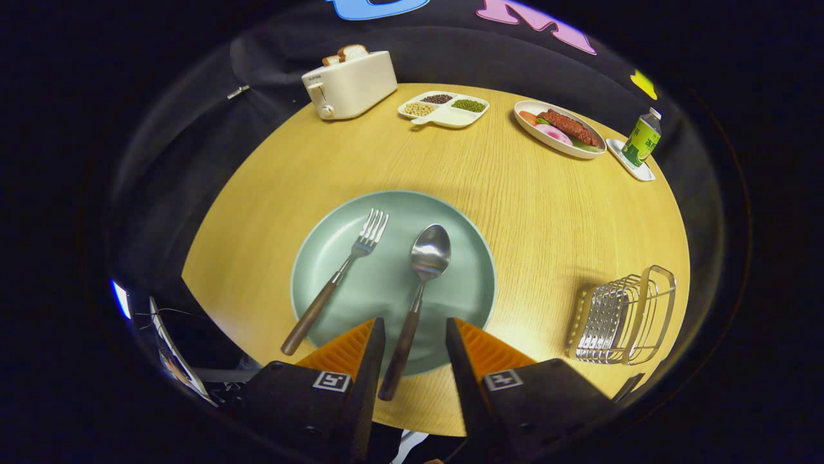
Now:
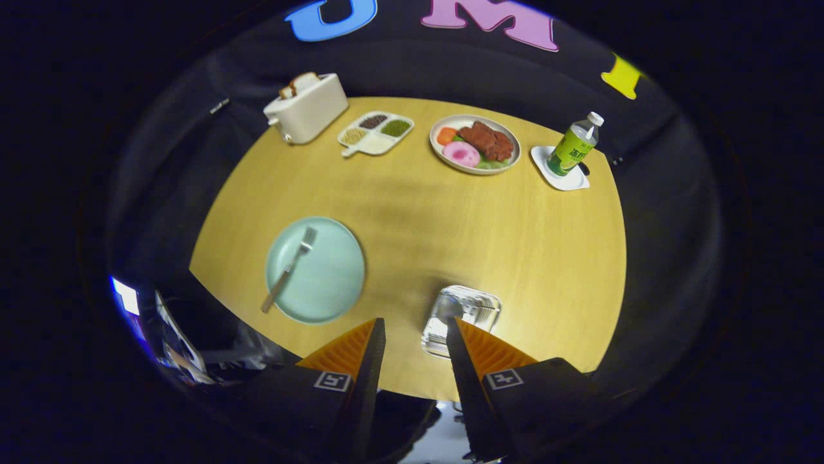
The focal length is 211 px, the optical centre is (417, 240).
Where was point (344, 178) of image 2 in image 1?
[417, 150]
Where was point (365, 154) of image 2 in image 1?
[440, 126]
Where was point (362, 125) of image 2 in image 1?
[425, 100]
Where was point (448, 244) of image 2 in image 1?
[581, 232]
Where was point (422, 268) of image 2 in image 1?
[562, 265]
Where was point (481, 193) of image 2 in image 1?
[588, 176]
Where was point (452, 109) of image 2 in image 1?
[517, 98]
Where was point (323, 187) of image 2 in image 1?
[387, 160]
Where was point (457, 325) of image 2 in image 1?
on the gripper
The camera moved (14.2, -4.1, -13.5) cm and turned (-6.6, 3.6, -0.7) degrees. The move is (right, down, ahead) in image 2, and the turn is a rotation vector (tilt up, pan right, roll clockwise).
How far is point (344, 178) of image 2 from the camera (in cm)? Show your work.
Match in image 1: (417, 150)
Lens distortion: too large to triangulate
Estimated depth ≈ 41.8 cm
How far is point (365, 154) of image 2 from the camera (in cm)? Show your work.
Match in image 1: (440, 126)
Lens distortion: too large to triangulate
Estimated depth ≈ 43.6 cm
